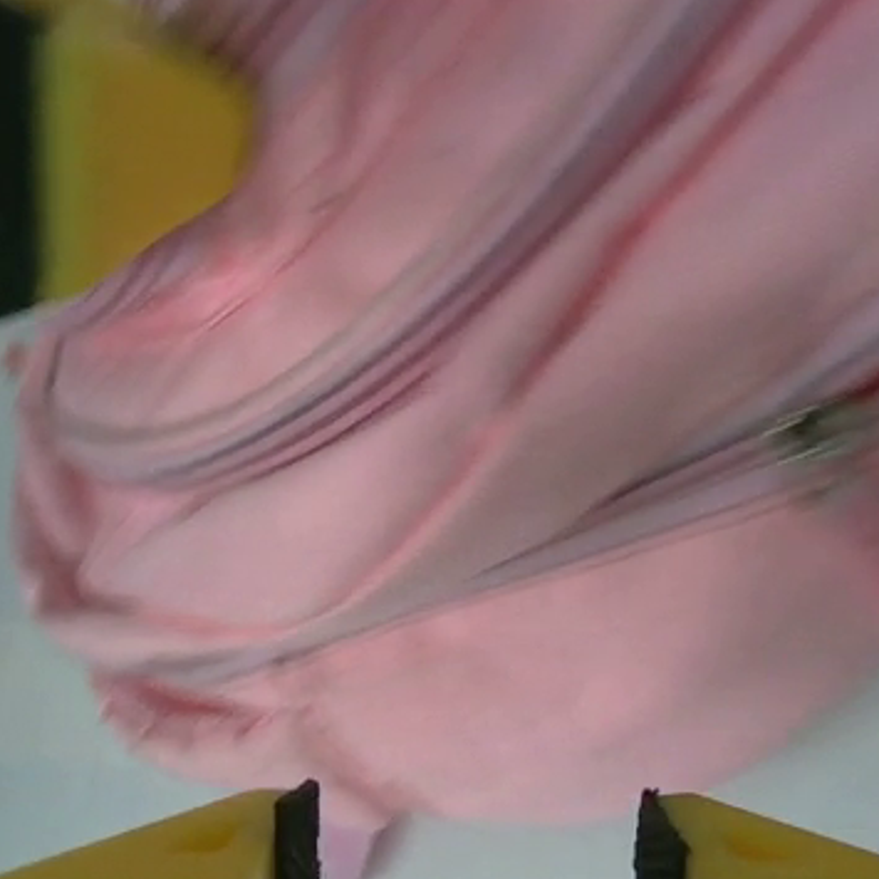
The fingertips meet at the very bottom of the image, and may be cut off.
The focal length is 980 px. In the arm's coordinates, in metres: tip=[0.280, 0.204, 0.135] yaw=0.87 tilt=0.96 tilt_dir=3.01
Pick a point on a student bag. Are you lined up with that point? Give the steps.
Student bag: pixel (545, 392)
Going straight down, the gripper lands at: (859, 813)
Gap right in the image ≈ -0.007 m
Gap up in the image ≈ 0.056 m
Image right, in the arm's axes = (cos(yaw), sin(yaw)) = (cos(0.87), sin(0.87)) = (0.645, 0.764)
Image up, in the arm's axes = (-sin(yaw), cos(yaw)) = (-0.764, 0.645)
Move = gap right × image right + gap up × image up = -0.007 × (0.645, 0.764) + 0.056 × (-0.764, 0.645) = (-0.047, 0.031) m
Target = tip + move = (0.280, 0.204) + (-0.047, 0.031) = (0.233, 0.235) m
Length of the move = √((-0.047)² + 0.031²) = 0.056 m
Lined up (within 0.02 m)? 0.056 ≥ 0.02, so no
